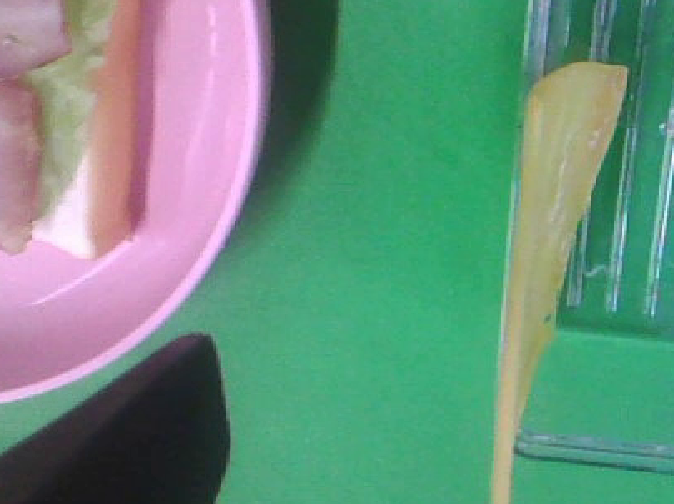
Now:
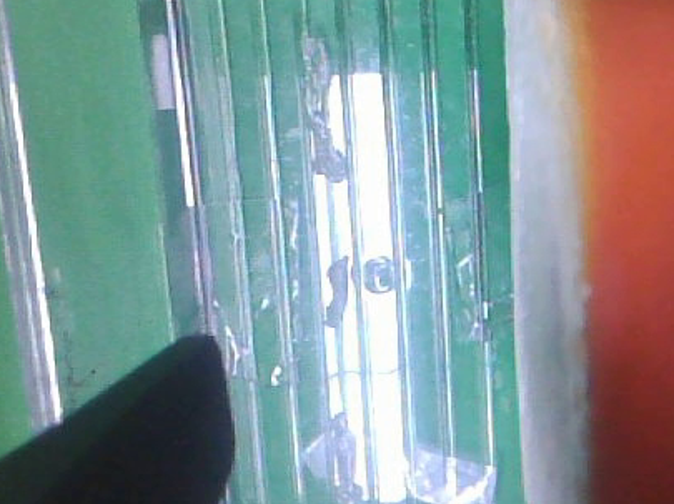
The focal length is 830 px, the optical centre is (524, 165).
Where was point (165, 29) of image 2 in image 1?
out of view
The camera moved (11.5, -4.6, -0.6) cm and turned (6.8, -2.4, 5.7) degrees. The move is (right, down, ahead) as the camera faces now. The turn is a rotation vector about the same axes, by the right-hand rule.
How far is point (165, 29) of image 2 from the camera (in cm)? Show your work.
Same point in image 1: out of view, so can't triangulate
Depth by eye ~ 22.6 cm
